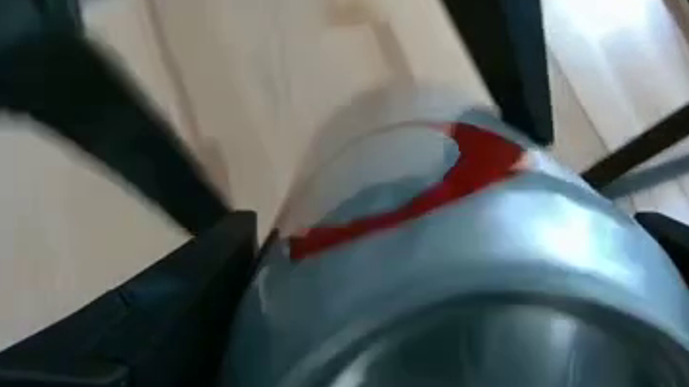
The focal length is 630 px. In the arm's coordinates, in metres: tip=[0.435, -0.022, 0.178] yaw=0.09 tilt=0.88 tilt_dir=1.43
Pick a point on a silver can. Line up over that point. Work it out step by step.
Silver can: at (471, 351)
Where the gripper would land: (469, 245)
Offset right in the image: about -0.013 m
Offset up in the image: about -0.024 m
Image right, in the arm's axes = (cos(yaw), sin(yaw)) = (cos(0.09), sin(0.09)) = (0.996, 0.090)
Image up, in the arm's axes = (-sin(yaw), cos(yaw)) = (-0.090, 0.996)
Move = offset right * image right + offset up * image up = -0.013 * (0.996, 0.090) + (-0.024) * (-0.090, 0.996) = (-0.011, -0.025) m
Goal = tip + move = (0.435, -0.022) + (-0.011, -0.025) = (0.424, -0.047) m
Length of the move = sqrt((-0.011)^2 + (-0.025)^2) = 0.027 m
Lined up already (within 0.02 m)? 0.027 >= 0.02, so no
